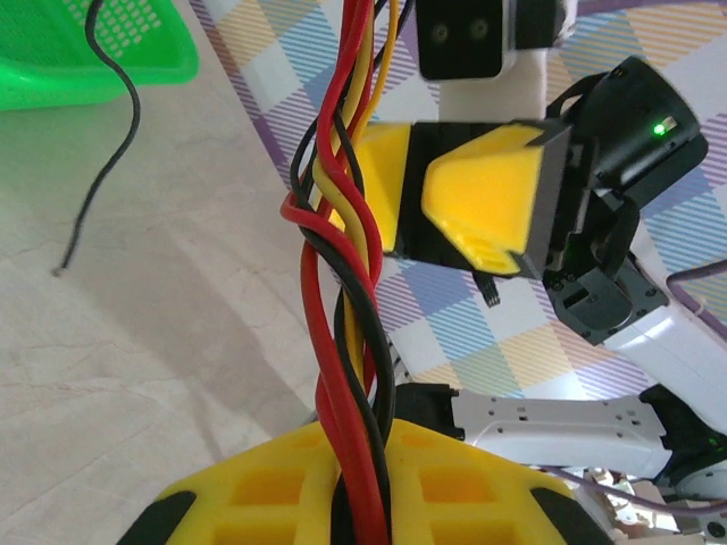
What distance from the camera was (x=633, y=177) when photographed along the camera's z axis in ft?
0.80

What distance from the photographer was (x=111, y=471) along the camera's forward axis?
291mm

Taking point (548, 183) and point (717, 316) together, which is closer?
point (548, 183)

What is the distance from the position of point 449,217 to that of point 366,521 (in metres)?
0.09

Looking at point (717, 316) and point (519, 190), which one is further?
point (717, 316)

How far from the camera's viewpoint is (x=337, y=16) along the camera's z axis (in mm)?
699

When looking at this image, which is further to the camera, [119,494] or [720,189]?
[720,189]

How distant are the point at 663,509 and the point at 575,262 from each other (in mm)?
292

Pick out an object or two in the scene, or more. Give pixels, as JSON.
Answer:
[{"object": "loose black wire", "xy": [118, 156]}]

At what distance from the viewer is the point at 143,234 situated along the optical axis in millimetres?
405

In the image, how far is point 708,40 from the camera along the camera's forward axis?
1.824 ft

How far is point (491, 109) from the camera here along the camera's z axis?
0.663ft

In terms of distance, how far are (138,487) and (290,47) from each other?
0.68 metres

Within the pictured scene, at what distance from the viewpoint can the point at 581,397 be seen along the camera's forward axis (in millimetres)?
714

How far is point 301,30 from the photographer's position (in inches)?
28.36

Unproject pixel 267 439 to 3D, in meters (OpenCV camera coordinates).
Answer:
(-0.086, 0.159, 0.425)

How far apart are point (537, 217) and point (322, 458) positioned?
108 mm

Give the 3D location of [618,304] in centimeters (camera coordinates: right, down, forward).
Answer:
(16.1, 1.9, 27.2)
